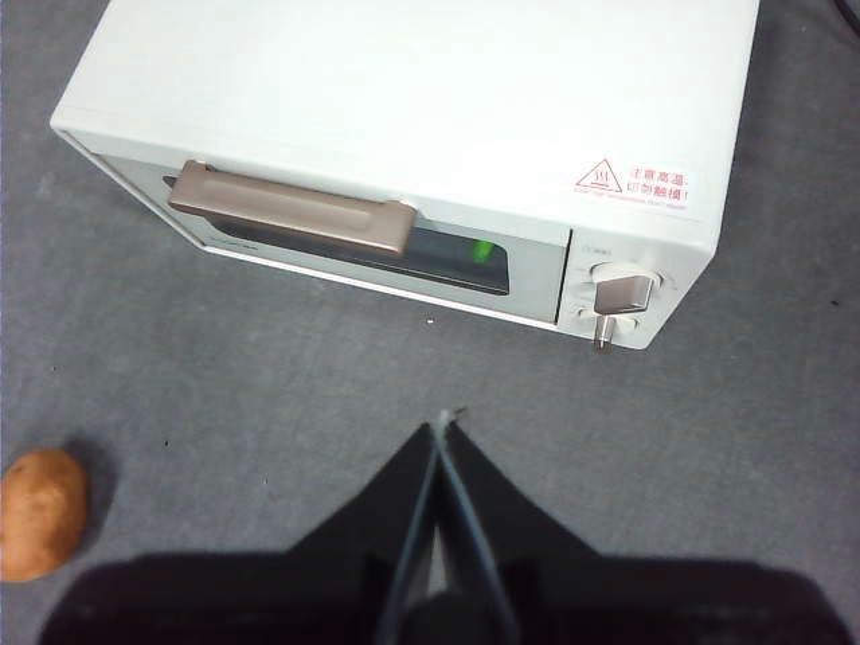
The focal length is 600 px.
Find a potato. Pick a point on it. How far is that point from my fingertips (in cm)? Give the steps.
Where the fingertips would meet: at (440, 437), depth ≈ 13.4 cm
Potato: at (43, 500), depth ≈ 42.2 cm
Ahead = object depth − fingertip depth = 42.2 − 13.4 = 28.8 cm
Right of the fingertips ≈ -27.6 cm
Down from the fingertips ≈ 9.9 cm
Straight-line distance = √(ahead² + right² + down²) = √(28.8² + (-27.6)² + 9.9²) = 41.1 cm
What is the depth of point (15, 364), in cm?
50.6
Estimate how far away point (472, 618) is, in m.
0.089
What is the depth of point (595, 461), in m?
0.437
